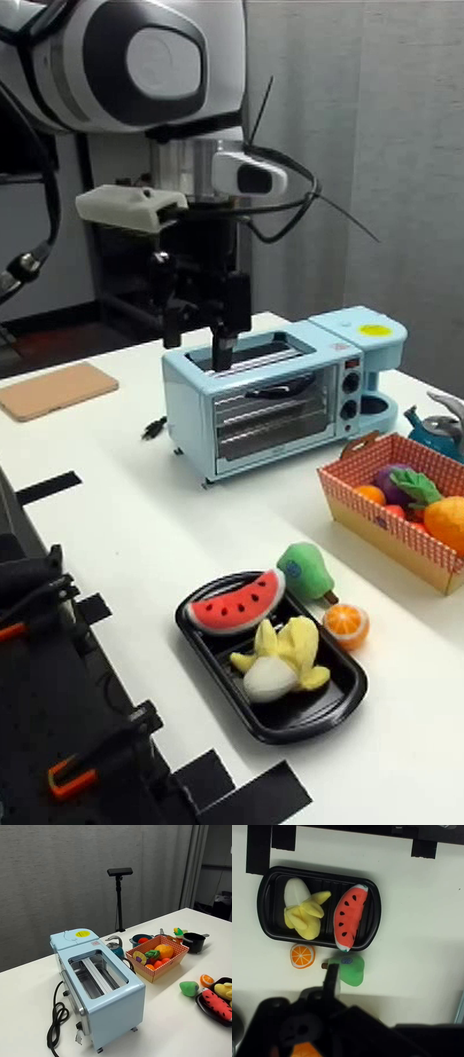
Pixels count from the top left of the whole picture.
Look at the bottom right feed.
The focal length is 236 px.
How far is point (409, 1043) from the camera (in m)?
0.077
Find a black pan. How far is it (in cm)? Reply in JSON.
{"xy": [327, 925], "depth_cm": 52.2}
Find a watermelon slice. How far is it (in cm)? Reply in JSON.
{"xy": [350, 916], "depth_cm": 46.8}
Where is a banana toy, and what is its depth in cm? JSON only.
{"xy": [302, 911], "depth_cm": 46.7}
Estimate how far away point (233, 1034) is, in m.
0.534
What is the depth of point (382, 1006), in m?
0.566
